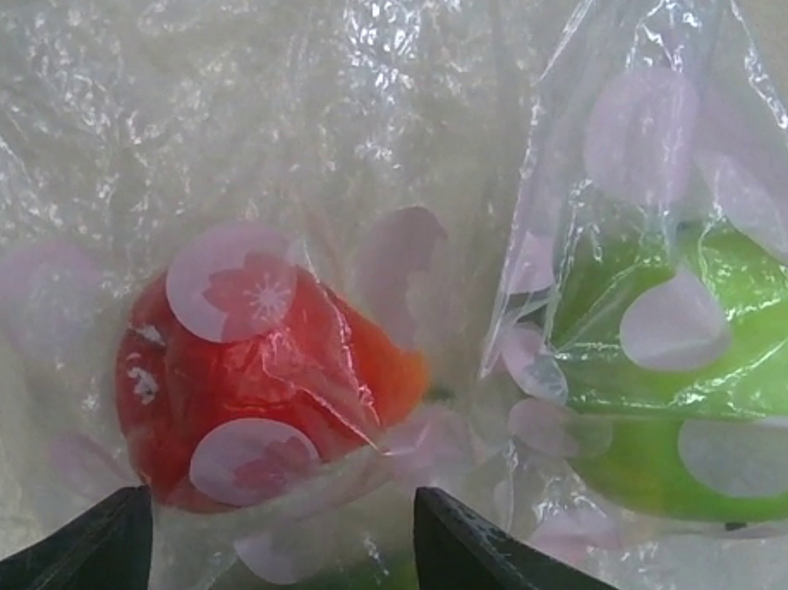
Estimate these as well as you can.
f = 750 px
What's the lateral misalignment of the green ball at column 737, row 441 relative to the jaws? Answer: Right 3.6 in
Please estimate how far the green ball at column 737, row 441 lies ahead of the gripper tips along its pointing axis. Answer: 0.3 in
